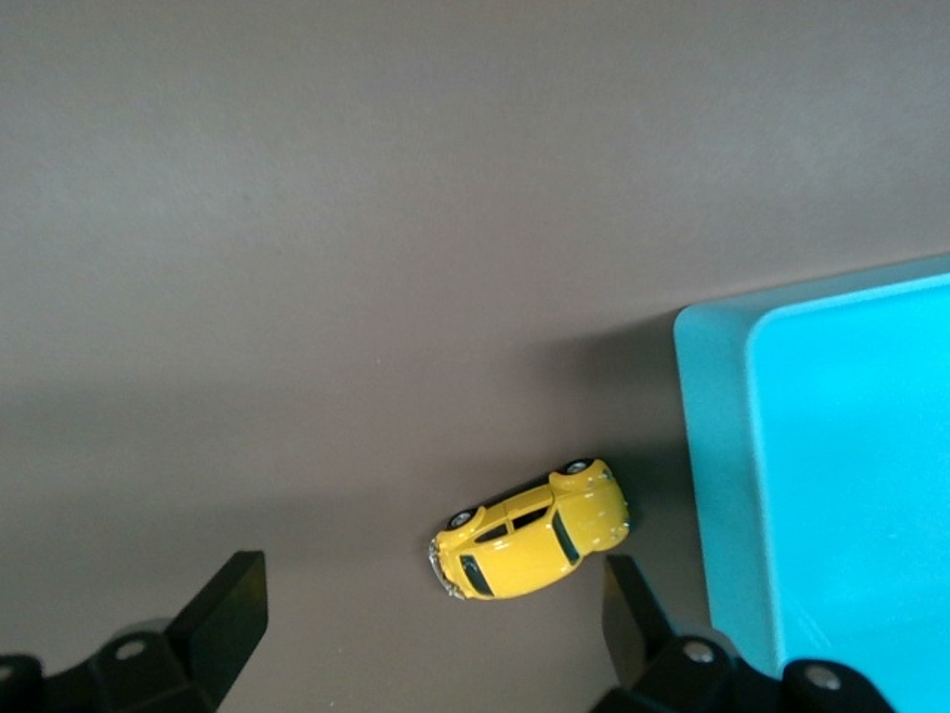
wrist-cam fingertip alignment to the teal bin at (817, 382):
right by 7.8 in, up by 1.2 in
finger-to-yellow beetle car at (506, 548) gap:
5.2 in
viewer distance to the teal bin at (817, 382):
12.3 in
